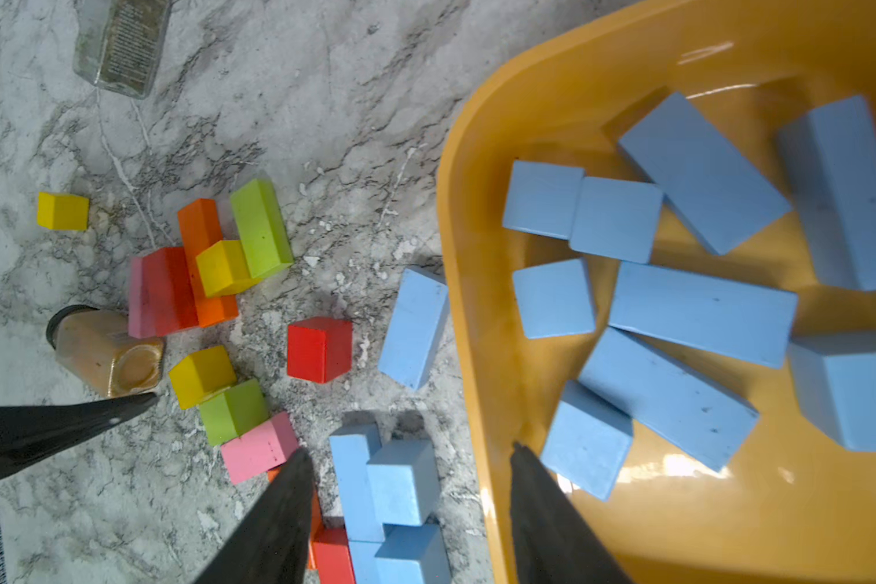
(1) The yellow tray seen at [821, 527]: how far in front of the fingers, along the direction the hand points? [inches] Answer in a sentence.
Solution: Moving straight along its axis, the tool tip reaches the level of the yellow tray seen at [821, 527] after 1.3 in.
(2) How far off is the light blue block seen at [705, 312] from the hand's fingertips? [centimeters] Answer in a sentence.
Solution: The gap between the jaw tips and the light blue block seen at [705, 312] is about 13.8 cm.
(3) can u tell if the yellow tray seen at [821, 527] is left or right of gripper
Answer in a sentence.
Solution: Relative to the end effector, the yellow tray seen at [821, 527] falls on the right.
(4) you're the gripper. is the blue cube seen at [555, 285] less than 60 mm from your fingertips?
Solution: no
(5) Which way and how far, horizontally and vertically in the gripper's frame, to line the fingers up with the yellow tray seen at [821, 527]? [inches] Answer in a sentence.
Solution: The in-plane displacement from the gripper axis to the yellow tray seen at [821, 527] amounts to 6.5 in right and 2.9 in down.
